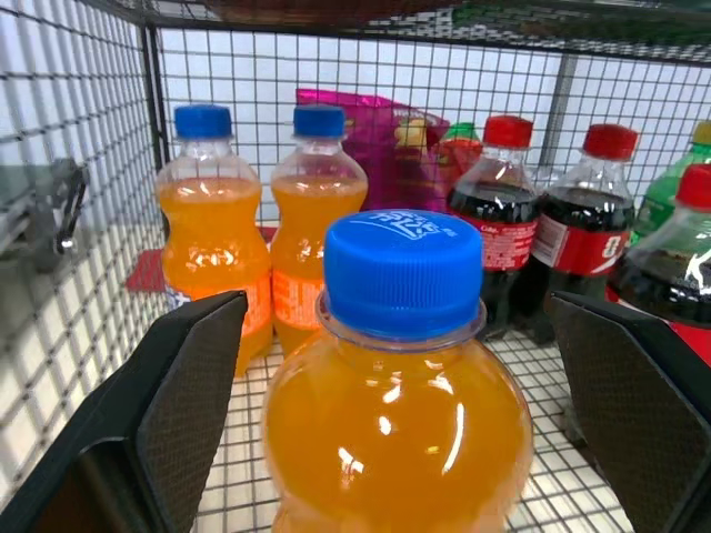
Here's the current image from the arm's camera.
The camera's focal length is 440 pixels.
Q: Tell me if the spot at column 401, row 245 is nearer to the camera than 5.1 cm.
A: no
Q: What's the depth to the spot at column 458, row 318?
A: The camera sees the spot at column 458, row 318 at a depth of 8.1 cm.
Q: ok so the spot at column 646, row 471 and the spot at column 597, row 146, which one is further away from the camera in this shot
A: For the spot at column 646, row 471 versus the spot at column 597, row 146, the deeper object is the spot at column 597, row 146.
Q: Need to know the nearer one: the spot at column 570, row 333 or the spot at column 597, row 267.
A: Looking at the spot at column 570, row 333 and the spot at column 597, row 267, what sits nearer the lens is the spot at column 570, row 333.
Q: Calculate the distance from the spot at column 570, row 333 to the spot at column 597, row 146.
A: The real-world distance between the spot at column 570, row 333 and the spot at column 597, row 146 is approximately 24.7 cm.
